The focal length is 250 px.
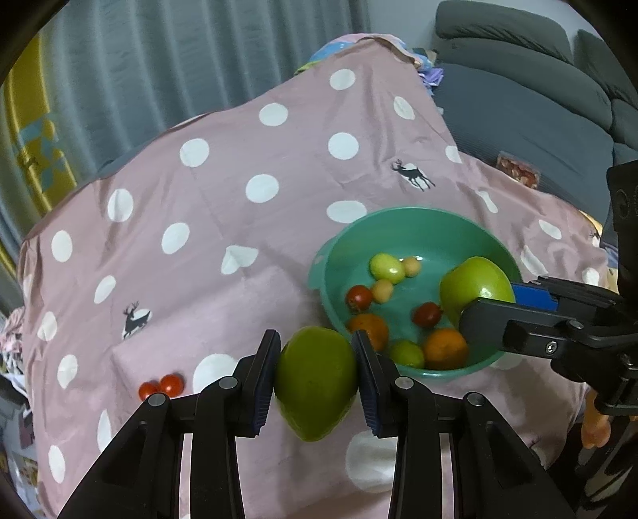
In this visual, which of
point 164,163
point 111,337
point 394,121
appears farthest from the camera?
point 394,121

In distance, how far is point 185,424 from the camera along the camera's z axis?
0.202 feet

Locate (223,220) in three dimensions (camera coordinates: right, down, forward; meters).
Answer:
(-0.176, -0.098, 0.433)

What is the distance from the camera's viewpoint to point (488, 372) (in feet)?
0.64

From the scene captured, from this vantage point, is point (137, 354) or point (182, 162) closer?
point (137, 354)

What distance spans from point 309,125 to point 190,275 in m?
0.41

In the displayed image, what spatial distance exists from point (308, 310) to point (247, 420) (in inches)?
7.42

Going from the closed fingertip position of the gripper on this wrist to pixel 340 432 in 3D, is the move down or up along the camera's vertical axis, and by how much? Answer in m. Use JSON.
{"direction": "down", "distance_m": 0.105}

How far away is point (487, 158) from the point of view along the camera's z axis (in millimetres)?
470

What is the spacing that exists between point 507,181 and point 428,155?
21.6cm

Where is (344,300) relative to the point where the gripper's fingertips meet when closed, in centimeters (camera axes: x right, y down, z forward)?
(3.1, -0.4, 14.2)

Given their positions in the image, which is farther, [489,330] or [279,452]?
[279,452]

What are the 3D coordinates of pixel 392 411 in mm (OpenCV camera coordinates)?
(25, 46, 69)

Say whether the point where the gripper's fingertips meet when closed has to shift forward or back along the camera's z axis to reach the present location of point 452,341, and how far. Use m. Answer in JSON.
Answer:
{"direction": "forward", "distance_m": 0.061}

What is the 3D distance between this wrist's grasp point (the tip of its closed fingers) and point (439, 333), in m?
0.14

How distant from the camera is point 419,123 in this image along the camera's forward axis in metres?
0.48

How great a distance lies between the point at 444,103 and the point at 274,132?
1.656 feet

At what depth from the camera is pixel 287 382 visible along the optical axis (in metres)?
0.09

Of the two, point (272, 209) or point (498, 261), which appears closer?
point (498, 261)

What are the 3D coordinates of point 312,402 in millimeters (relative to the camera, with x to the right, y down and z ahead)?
(-2, 48, 82)

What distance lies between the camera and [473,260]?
90 mm

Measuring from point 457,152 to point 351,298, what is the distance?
1.757 ft

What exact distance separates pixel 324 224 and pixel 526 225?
1.384ft

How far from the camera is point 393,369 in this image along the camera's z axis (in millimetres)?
87

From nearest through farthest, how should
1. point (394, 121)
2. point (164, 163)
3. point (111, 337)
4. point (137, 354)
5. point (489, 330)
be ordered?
point (489, 330) → point (137, 354) → point (111, 337) → point (164, 163) → point (394, 121)

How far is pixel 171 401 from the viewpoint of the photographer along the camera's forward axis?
0.07 metres

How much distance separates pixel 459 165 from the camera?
50.1 cm
